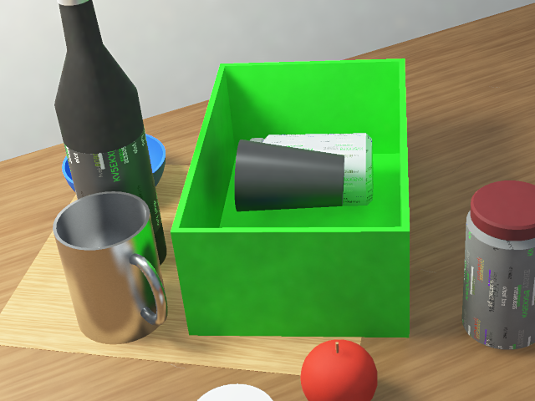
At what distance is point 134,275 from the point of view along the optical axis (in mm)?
849

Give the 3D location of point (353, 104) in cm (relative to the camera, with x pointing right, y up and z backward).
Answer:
(9.4, 10.6, -106.4)

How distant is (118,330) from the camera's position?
0.876 m

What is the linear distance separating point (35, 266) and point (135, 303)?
0.173 metres

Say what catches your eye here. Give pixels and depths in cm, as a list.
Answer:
- cup (286, 177): 91.9 cm

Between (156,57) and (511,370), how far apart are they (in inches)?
29.93

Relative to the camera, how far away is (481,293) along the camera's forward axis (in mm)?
808

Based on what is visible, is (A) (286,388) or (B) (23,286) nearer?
(A) (286,388)

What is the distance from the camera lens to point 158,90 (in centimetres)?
141.6

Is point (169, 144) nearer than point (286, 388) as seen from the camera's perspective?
No

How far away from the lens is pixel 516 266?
77.7 cm

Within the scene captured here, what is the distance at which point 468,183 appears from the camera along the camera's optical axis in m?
1.044

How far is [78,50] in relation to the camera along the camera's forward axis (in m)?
0.836

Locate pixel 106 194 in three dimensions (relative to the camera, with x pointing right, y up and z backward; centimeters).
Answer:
(-14.8, 0.6, -88.8)

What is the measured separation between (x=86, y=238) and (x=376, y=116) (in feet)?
1.173

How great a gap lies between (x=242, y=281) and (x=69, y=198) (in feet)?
1.060

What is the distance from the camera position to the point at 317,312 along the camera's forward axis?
0.854 meters

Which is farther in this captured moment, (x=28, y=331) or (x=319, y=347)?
(x=28, y=331)
